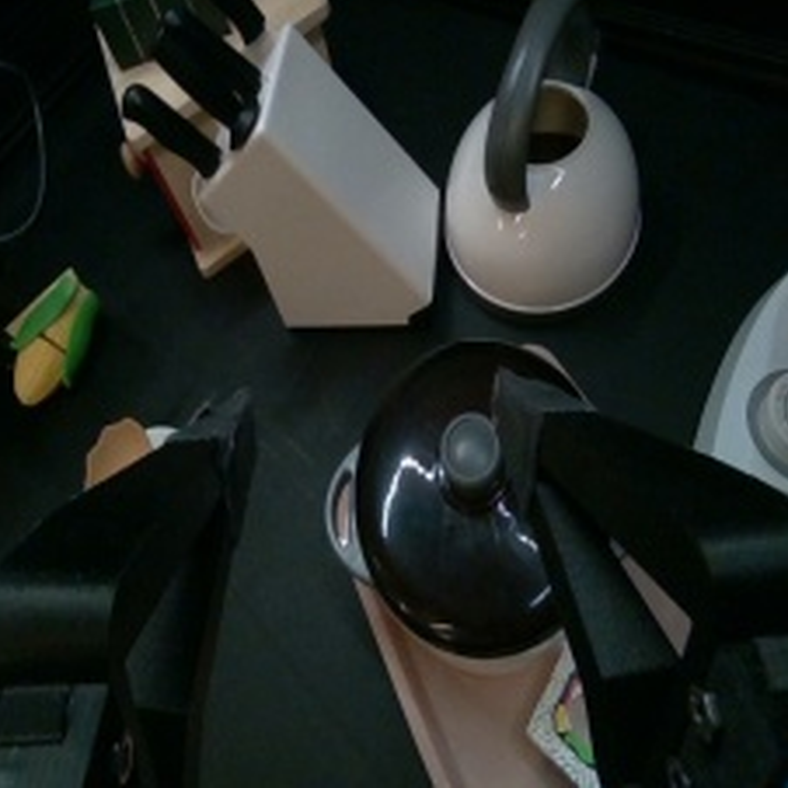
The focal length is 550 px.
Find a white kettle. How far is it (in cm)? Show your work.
Position in the image: (542, 200)
Edges: (458, 146), (629, 146)
Size in the image = 629 - 458 = 171 px
Real size: about 9.7 cm
Depth = focal length * real size / size in the image = 550 * 9.7 / 171 = 31.2 cm
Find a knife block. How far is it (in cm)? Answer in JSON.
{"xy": [339, 224], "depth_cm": 31.4}
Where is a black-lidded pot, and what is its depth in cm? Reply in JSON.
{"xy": [423, 514], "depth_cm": 23.6}
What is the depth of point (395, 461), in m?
0.250
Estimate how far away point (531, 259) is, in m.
0.312
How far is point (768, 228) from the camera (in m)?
0.321
